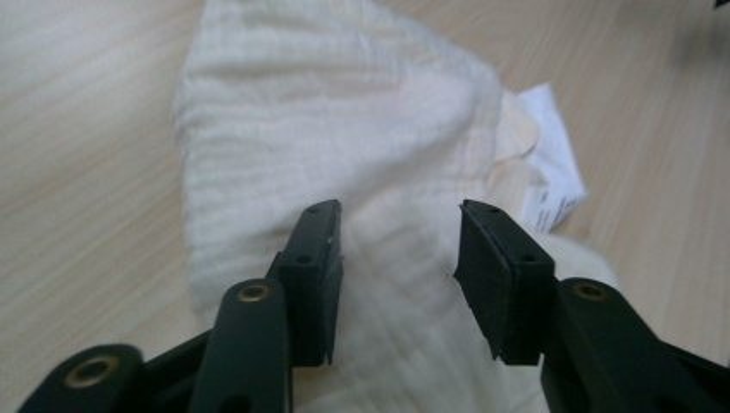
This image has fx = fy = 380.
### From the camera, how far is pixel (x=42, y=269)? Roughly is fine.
The depth is 121 millimeters.

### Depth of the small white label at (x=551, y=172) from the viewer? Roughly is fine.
Roughly 169 millimeters from the viewpoint.

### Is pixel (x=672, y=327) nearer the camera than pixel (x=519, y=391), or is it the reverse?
That would be pixel (x=519, y=391).

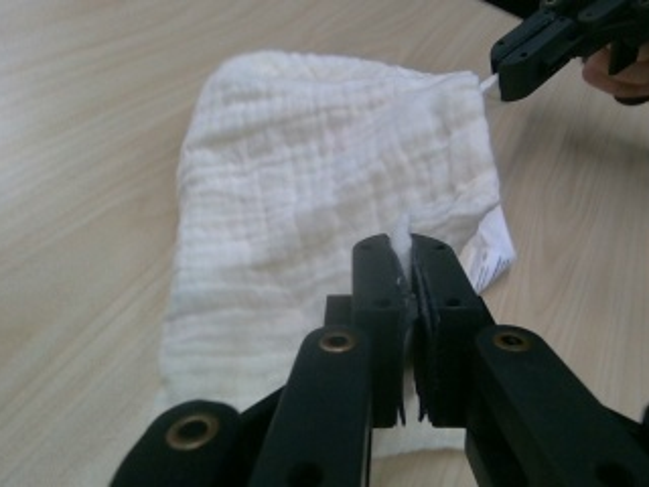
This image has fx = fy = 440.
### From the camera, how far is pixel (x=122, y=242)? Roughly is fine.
The depth is 196 millimeters.

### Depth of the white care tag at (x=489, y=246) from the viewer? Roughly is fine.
Roughly 218 millimeters from the viewpoint.

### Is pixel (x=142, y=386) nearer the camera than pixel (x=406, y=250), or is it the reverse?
That would be pixel (x=406, y=250).

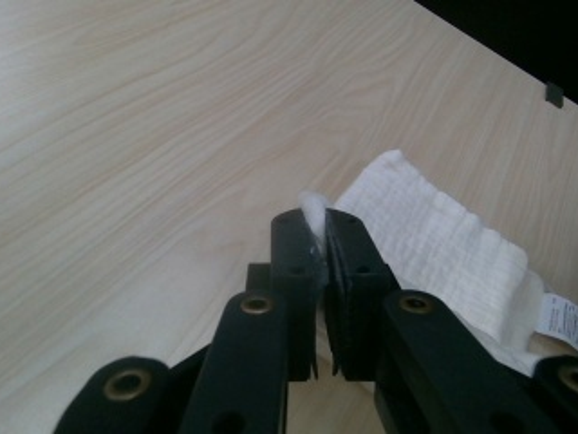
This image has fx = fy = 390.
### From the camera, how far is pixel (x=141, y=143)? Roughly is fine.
The depth is 240 millimeters.

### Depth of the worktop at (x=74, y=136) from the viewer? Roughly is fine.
Roughly 228 millimeters from the viewpoint.

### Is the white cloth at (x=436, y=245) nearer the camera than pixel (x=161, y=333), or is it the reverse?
That would be pixel (x=161, y=333).

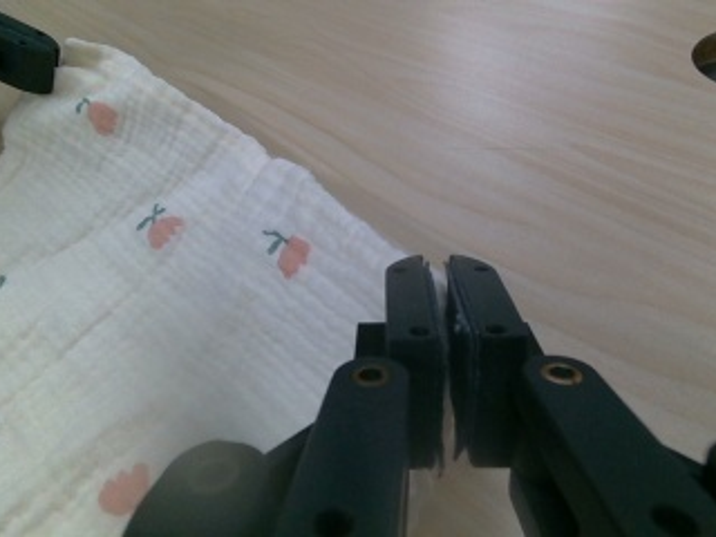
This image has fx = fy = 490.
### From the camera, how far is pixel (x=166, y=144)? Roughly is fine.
The depth is 233 millimeters.

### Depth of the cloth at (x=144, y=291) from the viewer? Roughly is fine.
Roughly 200 millimeters from the viewpoint.

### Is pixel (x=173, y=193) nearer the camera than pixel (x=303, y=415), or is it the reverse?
That would be pixel (x=303, y=415).

